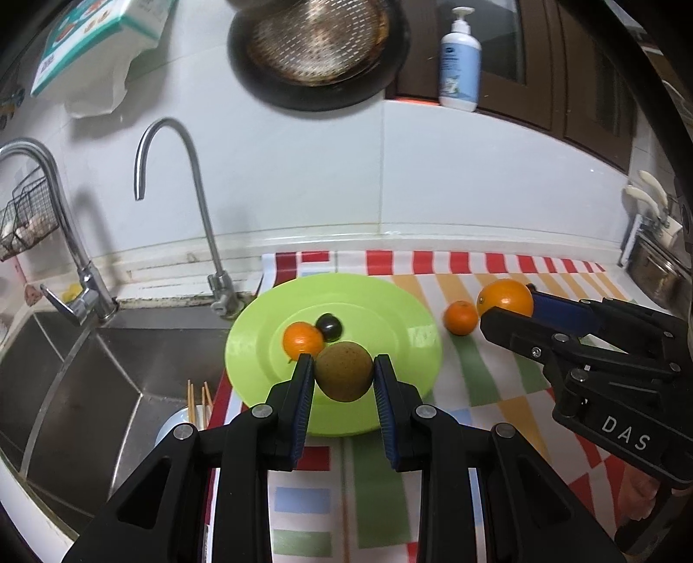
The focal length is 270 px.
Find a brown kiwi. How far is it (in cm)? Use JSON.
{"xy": [345, 364], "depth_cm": 11.1}
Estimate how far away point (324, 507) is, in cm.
14.6
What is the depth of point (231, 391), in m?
0.231
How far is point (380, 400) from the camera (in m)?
0.096
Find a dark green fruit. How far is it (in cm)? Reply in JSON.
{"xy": [328, 323], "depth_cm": 26.8}
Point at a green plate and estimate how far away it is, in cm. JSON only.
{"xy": [381, 317], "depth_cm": 30.3}
